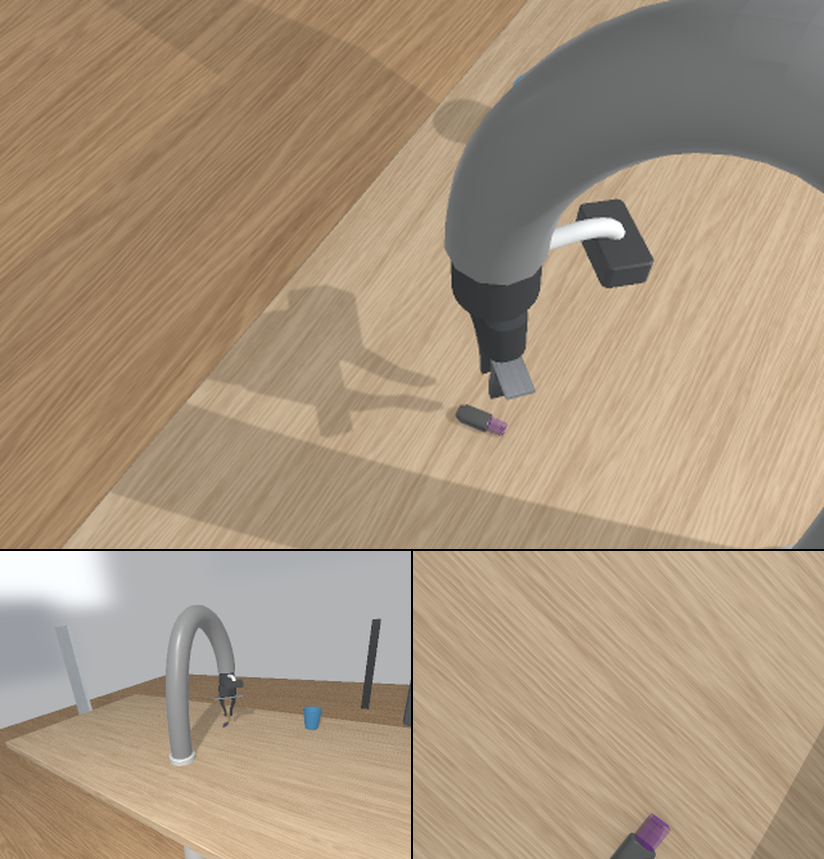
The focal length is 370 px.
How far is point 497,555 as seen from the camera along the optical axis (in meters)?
0.19

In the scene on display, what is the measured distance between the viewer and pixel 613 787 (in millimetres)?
199

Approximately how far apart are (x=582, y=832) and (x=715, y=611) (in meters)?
0.14

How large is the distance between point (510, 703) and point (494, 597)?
5.5 centimetres

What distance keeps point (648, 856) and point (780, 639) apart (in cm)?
13.3

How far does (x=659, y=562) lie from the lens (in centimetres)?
19.2

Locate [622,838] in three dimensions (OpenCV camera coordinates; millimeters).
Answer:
(2, 72, 202)

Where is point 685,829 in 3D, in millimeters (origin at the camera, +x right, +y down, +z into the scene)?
(36, 68, 204)

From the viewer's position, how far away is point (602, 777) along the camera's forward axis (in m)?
0.20

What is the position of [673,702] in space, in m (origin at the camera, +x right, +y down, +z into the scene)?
(0.029, -0.001, 0.198)

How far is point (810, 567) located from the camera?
0.20m

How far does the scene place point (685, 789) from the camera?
202 mm

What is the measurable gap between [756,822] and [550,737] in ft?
0.40

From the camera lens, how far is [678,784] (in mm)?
201

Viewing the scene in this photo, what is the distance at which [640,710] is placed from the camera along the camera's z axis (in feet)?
0.65

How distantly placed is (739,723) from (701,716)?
21 millimetres

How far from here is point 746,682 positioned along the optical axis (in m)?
0.20
